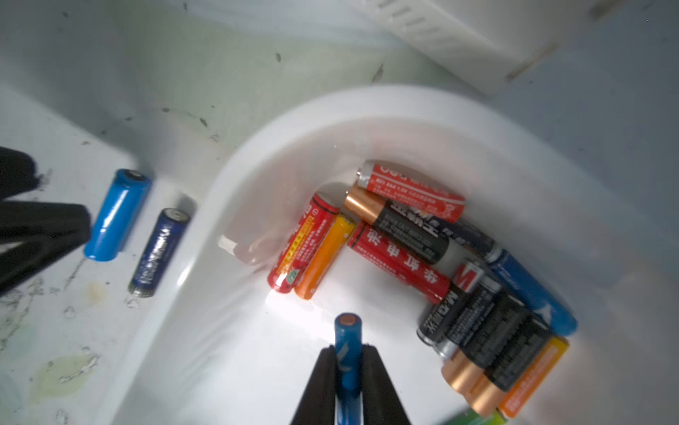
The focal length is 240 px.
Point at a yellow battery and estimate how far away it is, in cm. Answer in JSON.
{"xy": [343, 227], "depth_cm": 10.7}
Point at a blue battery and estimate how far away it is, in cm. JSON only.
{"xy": [131, 185], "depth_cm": 11.7}
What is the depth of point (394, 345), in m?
0.124
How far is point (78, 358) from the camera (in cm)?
15.8
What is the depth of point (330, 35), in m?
0.110
